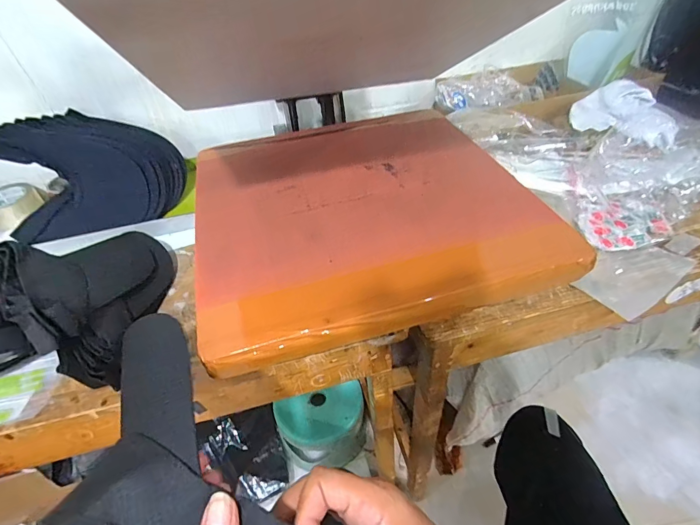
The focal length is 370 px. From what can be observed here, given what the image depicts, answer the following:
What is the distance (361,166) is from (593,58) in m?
0.684

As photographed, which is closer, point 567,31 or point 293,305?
point 293,305

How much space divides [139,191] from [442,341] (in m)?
0.569

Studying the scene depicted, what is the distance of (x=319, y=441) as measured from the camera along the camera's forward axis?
90.6 cm

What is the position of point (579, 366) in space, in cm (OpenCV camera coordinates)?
(66.0, 29.9, 107.4)

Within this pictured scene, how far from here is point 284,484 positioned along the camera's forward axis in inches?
36.25

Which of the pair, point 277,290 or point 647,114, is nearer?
point 277,290

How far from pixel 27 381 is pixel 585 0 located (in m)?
1.159

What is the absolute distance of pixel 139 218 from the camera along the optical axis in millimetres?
669

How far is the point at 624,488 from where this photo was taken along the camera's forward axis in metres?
0.996

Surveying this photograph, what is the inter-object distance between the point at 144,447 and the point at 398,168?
1.295 feet

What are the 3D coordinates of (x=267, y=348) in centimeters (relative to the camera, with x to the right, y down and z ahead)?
(-6.8, 7.1, 30.6)

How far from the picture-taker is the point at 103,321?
453mm

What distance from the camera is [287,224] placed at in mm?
415

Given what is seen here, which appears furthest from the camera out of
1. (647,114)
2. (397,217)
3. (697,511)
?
(697,511)

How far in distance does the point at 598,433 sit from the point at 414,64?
111.3cm

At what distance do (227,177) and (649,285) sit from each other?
60.2 centimetres

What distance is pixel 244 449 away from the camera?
98.8 cm

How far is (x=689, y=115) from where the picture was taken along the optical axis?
0.789 metres

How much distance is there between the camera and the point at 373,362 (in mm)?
538

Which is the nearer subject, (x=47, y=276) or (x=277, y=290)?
(x=277, y=290)

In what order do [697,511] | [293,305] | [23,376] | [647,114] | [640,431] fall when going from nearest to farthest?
[293,305], [23,376], [647,114], [697,511], [640,431]

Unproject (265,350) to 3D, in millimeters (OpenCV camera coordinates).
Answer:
(-69, 72, 306)
